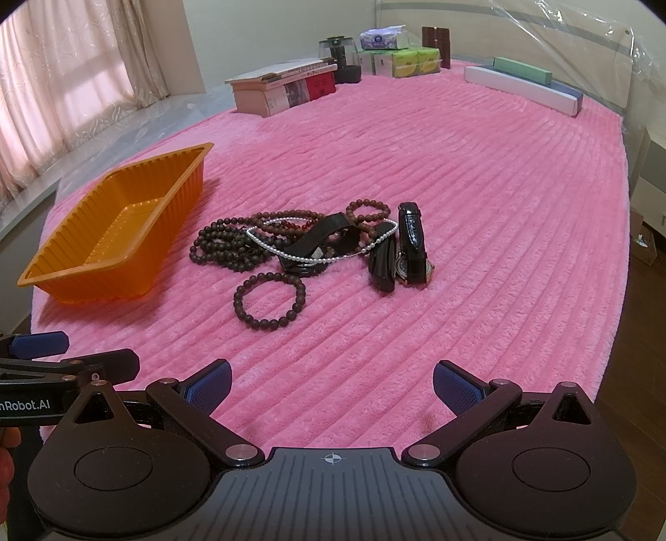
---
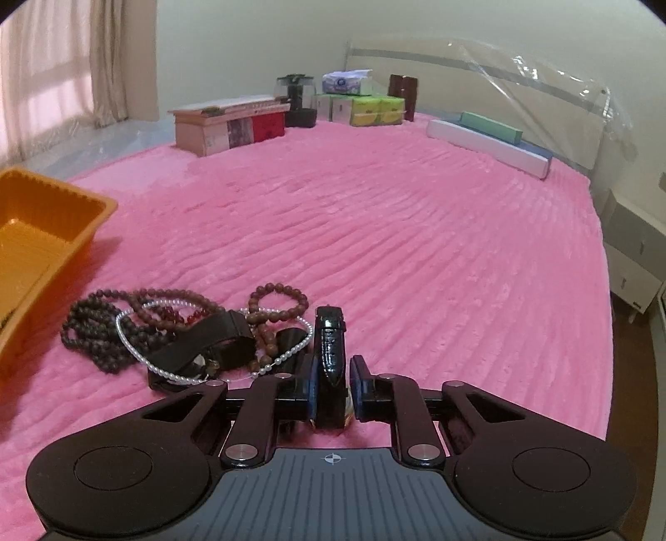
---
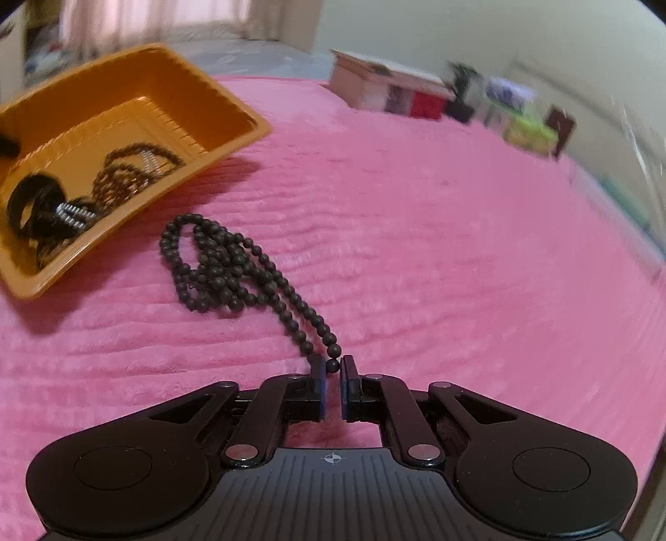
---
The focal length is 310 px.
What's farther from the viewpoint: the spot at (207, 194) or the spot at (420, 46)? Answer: spot at (420, 46)
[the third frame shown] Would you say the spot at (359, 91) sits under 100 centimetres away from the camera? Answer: Yes.
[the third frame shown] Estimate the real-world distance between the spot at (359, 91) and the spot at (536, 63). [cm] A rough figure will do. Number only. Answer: 166
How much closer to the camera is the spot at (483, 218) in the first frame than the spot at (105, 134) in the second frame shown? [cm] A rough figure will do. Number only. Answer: 75
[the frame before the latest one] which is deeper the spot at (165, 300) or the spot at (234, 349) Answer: spot at (165, 300)
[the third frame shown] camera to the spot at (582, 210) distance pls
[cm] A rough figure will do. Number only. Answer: 50
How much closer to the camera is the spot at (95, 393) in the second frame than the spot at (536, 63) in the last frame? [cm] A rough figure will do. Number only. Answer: 101
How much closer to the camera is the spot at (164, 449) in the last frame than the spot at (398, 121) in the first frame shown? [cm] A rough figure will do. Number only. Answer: 44
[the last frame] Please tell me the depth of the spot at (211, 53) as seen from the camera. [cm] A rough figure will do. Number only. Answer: 81
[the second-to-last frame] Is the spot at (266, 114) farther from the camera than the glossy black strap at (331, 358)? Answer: Yes.
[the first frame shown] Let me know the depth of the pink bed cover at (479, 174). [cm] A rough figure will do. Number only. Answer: 35
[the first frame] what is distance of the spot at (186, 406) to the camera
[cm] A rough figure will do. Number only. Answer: 7
